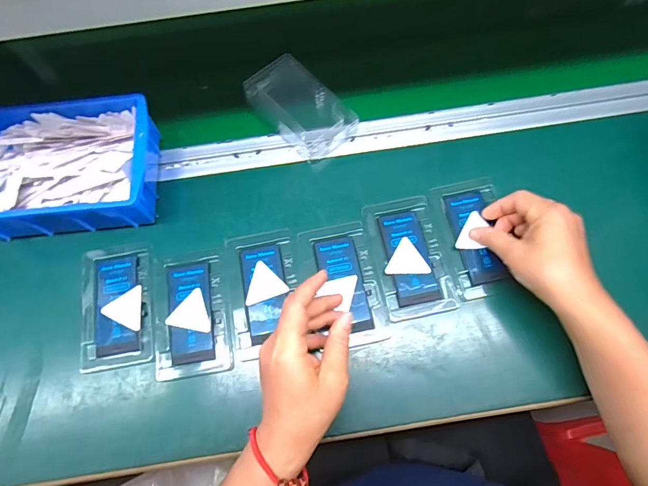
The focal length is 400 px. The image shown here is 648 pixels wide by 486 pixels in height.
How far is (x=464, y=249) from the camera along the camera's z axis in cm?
42.6

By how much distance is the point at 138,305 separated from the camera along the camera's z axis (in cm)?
41.5

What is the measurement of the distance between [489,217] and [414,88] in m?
0.91

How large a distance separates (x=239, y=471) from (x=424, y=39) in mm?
1172

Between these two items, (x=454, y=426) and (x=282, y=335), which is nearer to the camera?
(x=282, y=335)

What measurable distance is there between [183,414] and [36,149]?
33.7 centimetres

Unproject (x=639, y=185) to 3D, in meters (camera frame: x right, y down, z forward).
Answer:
(0.372, -0.068, 0.473)

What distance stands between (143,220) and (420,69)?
101.6 centimetres

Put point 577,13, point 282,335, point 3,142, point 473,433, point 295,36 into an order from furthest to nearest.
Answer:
1. point 295,36
2. point 577,13
3. point 473,433
4. point 3,142
5. point 282,335

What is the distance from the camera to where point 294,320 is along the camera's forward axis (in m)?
0.31

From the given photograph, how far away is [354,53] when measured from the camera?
46.45 inches

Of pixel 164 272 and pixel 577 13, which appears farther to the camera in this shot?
pixel 577 13

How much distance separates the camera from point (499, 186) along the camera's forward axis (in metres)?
0.45

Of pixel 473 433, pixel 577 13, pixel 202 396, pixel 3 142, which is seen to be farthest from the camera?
pixel 577 13

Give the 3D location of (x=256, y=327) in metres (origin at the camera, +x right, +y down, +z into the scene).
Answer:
(-0.069, 0.086, 0.410)

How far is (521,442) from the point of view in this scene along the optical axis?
0.48 metres

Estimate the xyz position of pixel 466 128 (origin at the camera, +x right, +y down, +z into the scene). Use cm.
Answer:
(17.4, -14.1, 49.3)

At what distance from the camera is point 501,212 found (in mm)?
413

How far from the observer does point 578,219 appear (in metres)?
0.36

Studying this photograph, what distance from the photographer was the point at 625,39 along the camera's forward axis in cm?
85.6

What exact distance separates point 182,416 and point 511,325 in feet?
1.11

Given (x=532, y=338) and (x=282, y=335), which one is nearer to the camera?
(x=282, y=335)

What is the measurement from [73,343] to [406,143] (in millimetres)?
429
